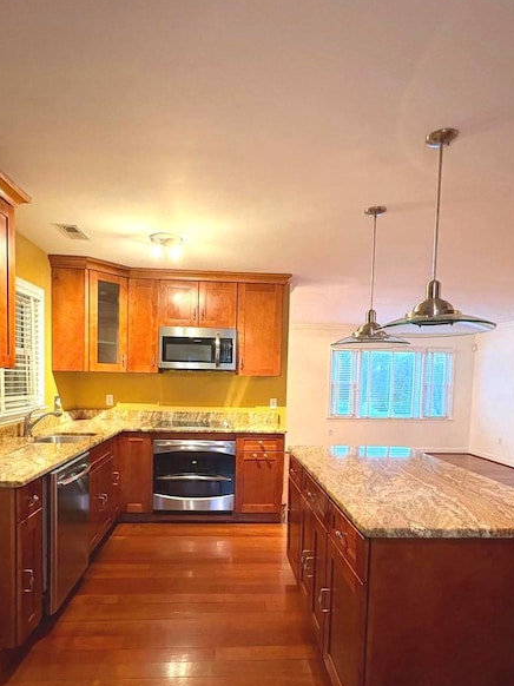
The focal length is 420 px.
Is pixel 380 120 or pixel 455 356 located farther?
pixel 455 356

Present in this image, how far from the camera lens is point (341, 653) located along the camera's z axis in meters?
1.57

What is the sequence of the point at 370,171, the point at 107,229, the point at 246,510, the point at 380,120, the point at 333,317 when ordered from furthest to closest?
1. the point at 333,317
2. the point at 246,510
3. the point at 107,229
4. the point at 370,171
5. the point at 380,120

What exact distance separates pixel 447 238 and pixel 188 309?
237cm

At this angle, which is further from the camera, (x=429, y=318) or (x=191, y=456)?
(x=191, y=456)

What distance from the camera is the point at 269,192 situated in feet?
8.23

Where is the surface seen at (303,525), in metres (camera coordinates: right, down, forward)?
(0.28, 1.11, 2.39)

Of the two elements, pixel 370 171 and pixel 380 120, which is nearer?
pixel 380 120

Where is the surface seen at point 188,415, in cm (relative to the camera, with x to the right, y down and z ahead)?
(-75, 81, 442)

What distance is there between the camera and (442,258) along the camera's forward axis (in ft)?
12.3

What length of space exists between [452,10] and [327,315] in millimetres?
6202

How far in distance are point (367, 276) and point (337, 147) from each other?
2.62 meters

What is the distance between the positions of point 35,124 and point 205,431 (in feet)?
8.88

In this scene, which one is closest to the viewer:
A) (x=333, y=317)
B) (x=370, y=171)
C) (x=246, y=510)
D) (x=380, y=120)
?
(x=380, y=120)

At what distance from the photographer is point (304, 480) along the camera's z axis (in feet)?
8.07

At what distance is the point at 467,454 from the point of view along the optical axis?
8.33 meters

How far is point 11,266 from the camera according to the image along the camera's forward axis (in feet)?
8.21

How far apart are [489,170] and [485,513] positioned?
5.44 ft

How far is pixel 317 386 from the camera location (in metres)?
8.14

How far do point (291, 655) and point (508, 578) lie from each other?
1.19 meters

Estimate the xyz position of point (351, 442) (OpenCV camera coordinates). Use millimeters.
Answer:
(1907, 2062, 8261)

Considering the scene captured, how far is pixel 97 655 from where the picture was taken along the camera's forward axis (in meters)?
1.88

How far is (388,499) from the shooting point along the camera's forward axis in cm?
170
